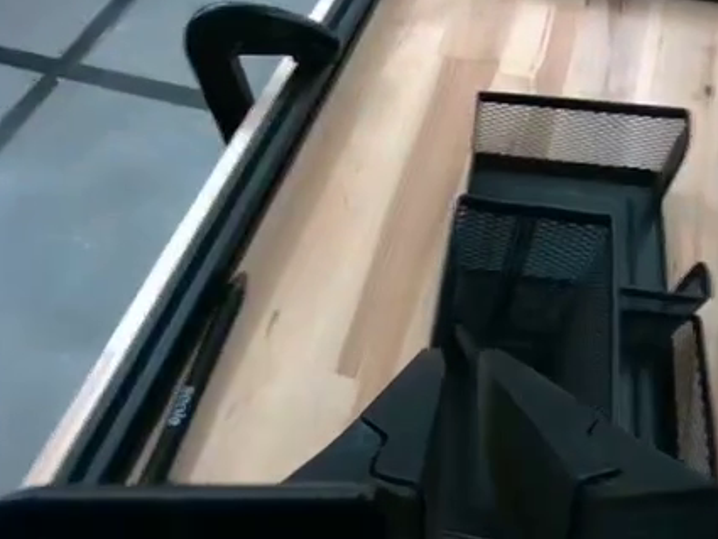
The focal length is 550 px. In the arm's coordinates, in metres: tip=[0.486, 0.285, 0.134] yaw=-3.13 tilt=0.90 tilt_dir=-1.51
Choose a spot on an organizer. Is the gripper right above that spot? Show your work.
Organizer: at (554, 294)
Going straight down, the gripper lands at: (464, 499)
Offset right in the image: about 0.044 m
Offset up in the image: about 0.080 m
Image right, in the arm's axes = (cos(yaw), sin(yaw)) = (cos(-3.13), sin(-3.13)) = (-1.000, -0.012)
Image up, in the arm's axes = (-sin(yaw), cos(yaw)) = (0.012, -1.000)
Move = offset right * image right + offset up * image up = 0.044 * (-1.000, -0.012) + 0.080 * (0.012, -1.000) = (-0.043, -0.081) m
New position = tip + move = (0.486, 0.285) + (-0.043, -0.081) = (0.443, 0.204) m
Length of the move = sqrt((-0.043)^2 + (-0.081)^2) = 0.092 m
Lined up (within 0.02 m)? 0.092 >= 0.02, so no
